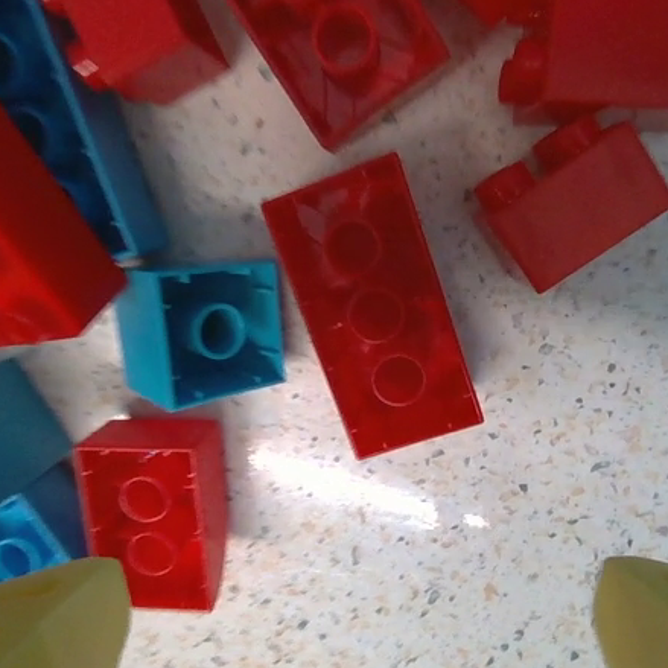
<question>need to line up on the long red brick at (372, 308), how much each way
Report lengths in centimeters.</question>
<answer>right: 0.3, up: 2.4</answer>
<question>How far forward until the jaws are level with the light blue brick at (198, 330)? Report lengths in centimeters. Digits only.</question>
<answer>5.9</answer>
<question>How far is the light blue brick at (198, 330) displaced sideways from the gripper fingers? Report lengths in centimeters.</question>
<answer>left: 3.7</answer>
<question>In the wrist-mounted camera's frame, is an up or a down shift needed to point at the light blue brick at (198, 330)?</question>
<answer>up</answer>
<question>Should the TCP slide left or right to align with the small red brick at (151, 513)?</question>
<answer>left</answer>
<question>What is the projected distance from the fingertips to the long red brick at (372, 308) along the approach direction? Report lengths in centimeters. Digits only.</question>
<answer>5.9</answer>
